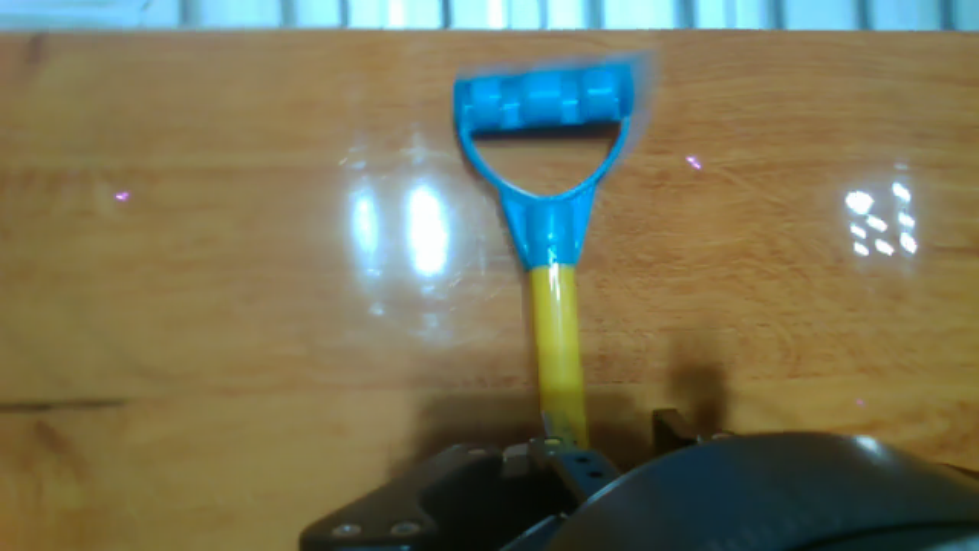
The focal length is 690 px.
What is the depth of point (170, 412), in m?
0.300
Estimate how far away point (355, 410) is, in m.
0.307
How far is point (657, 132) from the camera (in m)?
0.325
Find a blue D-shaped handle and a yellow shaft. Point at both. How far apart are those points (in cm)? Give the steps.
Blue D-shaped handle: at (569, 97), depth ≈ 30.4 cm
Yellow shaft: at (552, 277), depth ≈ 30.3 cm
Difference in the image plane ≈ 8.0 cm
Depth difference = 30.4 − 30.3 = 0.1 cm
Distance = √(difference in the image plane² + depth difference²) = √(8.0² + 0.1²) = 8.0 cm
